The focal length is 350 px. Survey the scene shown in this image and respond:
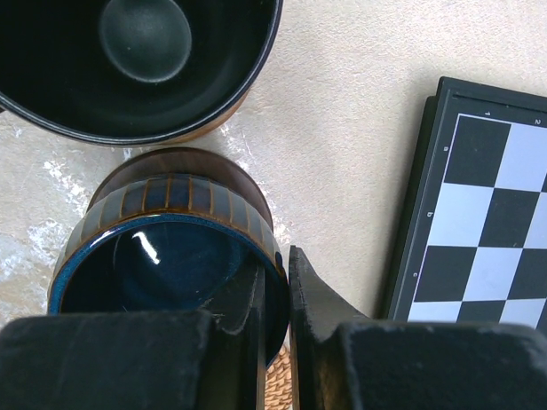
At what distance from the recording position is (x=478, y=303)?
0.696 feet

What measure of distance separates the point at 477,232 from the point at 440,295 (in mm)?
43

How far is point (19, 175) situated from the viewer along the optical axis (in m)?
0.152

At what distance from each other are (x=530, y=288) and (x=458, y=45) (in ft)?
0.525

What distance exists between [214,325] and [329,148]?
156 mm

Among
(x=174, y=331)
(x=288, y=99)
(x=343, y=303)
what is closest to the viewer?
(x=174, y=331)

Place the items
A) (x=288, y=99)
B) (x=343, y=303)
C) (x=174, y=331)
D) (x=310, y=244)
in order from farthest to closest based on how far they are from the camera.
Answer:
(x=310, y=244)
(x=288, y=99)
(x=343, y=303)
(x=174, y=331)

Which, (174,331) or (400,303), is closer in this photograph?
(174,331)

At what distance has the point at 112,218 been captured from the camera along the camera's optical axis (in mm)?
103

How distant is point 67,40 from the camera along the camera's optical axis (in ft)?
0.365

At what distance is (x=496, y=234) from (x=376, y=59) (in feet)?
0.406

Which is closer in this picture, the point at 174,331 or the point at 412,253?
the point at 174,331

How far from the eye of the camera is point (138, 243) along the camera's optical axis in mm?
147

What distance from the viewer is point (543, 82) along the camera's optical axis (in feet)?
0.675

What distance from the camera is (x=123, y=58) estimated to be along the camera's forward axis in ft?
0.463

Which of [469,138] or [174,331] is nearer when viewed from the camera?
[174,331]

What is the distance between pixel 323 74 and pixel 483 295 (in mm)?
165

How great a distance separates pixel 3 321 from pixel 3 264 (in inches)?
1.16

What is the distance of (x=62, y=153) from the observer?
0.154 m

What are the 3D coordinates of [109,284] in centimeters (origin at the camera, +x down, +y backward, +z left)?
(3.2, -14.0, 6.5)

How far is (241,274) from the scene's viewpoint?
10.7 cm

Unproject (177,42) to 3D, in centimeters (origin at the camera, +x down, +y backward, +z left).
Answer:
(-6.7, -14.4, 3.9)

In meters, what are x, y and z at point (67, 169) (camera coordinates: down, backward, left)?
(-0.016, -0.156, 0.091)
